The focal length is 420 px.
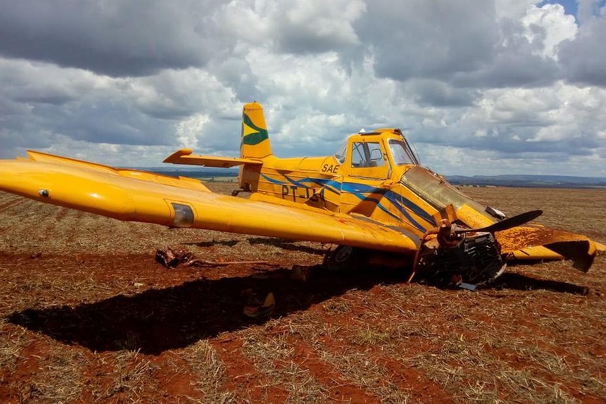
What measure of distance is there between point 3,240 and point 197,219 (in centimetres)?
874

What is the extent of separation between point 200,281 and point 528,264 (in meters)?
7.42

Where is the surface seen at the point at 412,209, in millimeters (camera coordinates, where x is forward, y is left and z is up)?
(7844, -2067, -137)

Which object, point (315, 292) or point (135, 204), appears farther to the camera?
point (315, 292)

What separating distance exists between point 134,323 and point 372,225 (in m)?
4.33

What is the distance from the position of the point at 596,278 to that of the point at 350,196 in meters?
5.21

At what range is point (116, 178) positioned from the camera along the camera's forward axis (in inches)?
205

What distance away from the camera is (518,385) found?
12.6 feet

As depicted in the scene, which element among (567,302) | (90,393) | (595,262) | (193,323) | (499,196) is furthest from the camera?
(499,196)

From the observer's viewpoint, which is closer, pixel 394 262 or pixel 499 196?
pixel 394 262

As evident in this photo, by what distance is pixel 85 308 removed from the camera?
17.8 ft

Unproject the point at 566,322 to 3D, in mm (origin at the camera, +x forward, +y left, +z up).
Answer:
(5578, -3536, -1614)

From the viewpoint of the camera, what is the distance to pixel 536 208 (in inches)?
1144

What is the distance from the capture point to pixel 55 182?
3986 millimetres

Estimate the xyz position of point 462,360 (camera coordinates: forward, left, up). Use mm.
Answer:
(4348, -1667, -1654)

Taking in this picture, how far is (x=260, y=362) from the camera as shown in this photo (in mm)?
4191

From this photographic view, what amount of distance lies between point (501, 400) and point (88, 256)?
803 centimetres

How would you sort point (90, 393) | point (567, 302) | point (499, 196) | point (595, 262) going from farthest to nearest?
point (499, 196)
point (595, 262)
point (567, 302)
point (90, 393)

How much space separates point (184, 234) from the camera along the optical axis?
41.4 ft

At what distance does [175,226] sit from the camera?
432 cm

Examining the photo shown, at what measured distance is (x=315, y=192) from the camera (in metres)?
9.93

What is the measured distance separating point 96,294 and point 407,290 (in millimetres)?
4790
